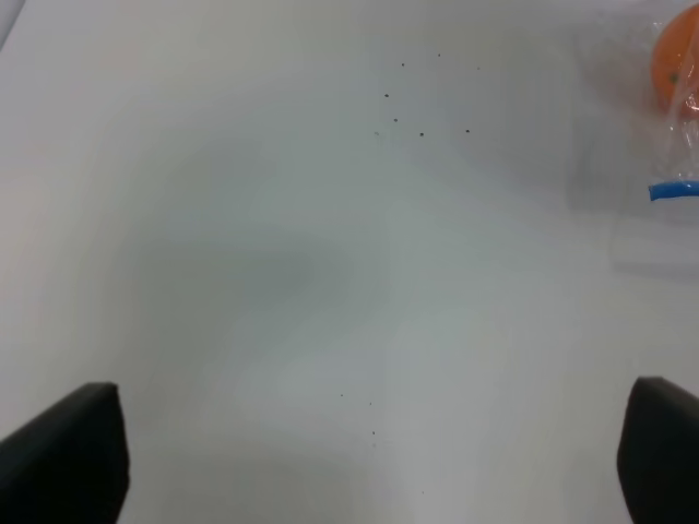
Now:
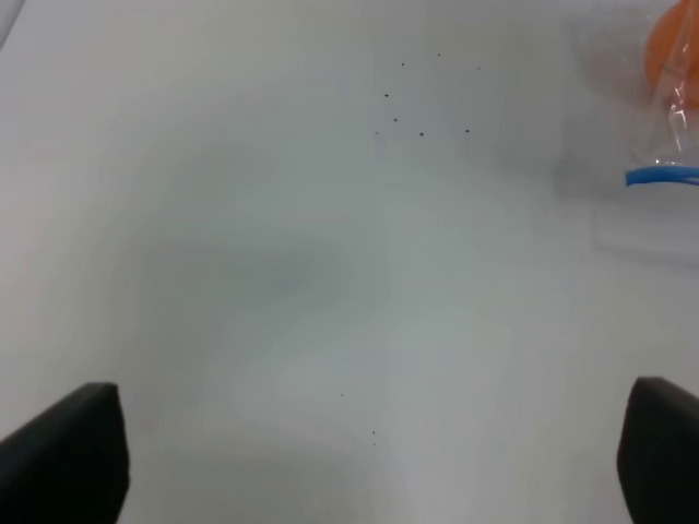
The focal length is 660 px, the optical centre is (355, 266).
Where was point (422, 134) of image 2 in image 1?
[422, 135]
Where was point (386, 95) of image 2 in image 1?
[385, 95]
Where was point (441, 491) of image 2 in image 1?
[441, 493]
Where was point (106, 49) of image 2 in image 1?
[107, 49]
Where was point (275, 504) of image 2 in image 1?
[274, 505]
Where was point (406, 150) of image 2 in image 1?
[407, 151]
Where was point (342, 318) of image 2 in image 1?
[342, 319]
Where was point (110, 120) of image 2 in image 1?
[111, 120]
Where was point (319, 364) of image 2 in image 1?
[319, 364]
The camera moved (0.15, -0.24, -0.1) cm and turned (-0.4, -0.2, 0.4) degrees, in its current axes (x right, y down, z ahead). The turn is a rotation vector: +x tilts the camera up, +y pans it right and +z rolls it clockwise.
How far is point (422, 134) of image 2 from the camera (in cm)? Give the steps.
Same point in image 1: (422, 135)
Lens distortion: small
With the camera's turn undone = (422, 135) rotated by (0.4, 0.2, -0.4) degrees = (423, 130)
Disparity in y = 130 - 134 = -4 px, too small to triangulate
Depth ~ 50.0 cm
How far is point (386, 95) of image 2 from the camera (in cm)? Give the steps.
Same point in image 1: (385, 95)
Lens distortion: small
With the camera's turn undone = (385, 95) rotated by (0.4, 0.2, -0.4) degrees = (386, 90)
Disparity in y = 90 - 95 = -5 px, too small to triangulate
Depth ~ 51.8 cm
